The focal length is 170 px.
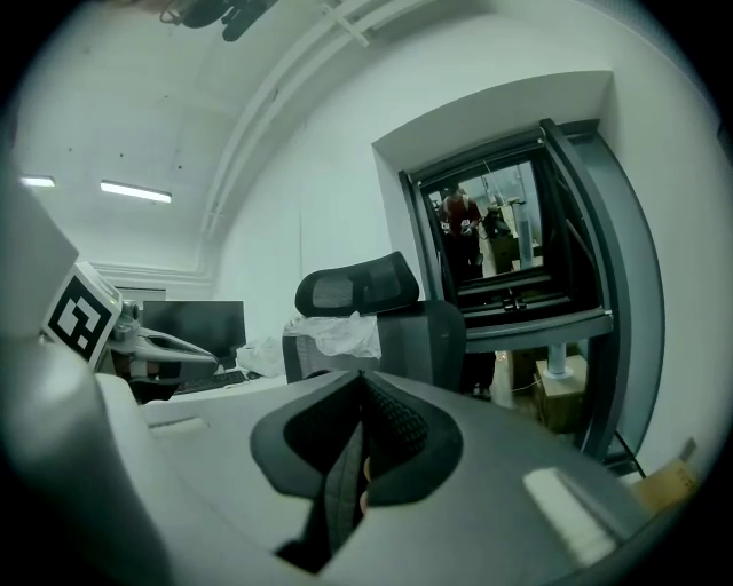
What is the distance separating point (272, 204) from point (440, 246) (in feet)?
4.29

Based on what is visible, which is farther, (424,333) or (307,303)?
(307,303)

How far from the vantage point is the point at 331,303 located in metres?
0.49

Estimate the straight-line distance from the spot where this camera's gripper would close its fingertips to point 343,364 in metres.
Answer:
0.34

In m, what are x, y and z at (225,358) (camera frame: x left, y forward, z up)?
(0.824, 0.827, -0.423)

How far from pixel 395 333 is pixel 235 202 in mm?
2944

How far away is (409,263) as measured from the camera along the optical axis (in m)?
0.64

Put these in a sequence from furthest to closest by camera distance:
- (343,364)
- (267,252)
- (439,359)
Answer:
(267,252) > (343,364) > (439,359)

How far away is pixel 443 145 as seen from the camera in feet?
1.98

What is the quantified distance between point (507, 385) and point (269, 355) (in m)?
2.19

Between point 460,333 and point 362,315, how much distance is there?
0.24m

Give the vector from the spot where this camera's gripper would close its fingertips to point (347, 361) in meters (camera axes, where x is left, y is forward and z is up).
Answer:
(0.034, 0.309, -0.131)

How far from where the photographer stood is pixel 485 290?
0.97 metres

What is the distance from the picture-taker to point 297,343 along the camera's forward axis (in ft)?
1.69

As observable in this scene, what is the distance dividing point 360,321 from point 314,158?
1035 mm

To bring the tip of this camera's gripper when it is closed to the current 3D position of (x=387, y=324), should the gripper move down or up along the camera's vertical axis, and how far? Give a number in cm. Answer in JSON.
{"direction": "down", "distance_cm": 3.6}

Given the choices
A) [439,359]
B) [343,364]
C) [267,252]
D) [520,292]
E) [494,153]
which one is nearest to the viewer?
[439,359]

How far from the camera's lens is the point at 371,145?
61.2cm

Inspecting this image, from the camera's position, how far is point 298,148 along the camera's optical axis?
107.1 centimetres

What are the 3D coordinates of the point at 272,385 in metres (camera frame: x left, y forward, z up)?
(0.451, 0.730, -0.479)

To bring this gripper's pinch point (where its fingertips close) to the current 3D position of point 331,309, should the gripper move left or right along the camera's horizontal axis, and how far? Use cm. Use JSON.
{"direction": "left", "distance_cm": 8.5}

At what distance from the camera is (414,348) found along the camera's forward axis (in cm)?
36.6

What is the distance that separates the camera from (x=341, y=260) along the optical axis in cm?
68.7

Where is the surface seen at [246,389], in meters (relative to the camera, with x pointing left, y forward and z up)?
(0.542, 0.647, -0.473)

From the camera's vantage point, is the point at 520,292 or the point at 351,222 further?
the point at 520,292

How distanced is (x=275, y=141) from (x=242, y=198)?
107.1 cm

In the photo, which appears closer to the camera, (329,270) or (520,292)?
(329,270)
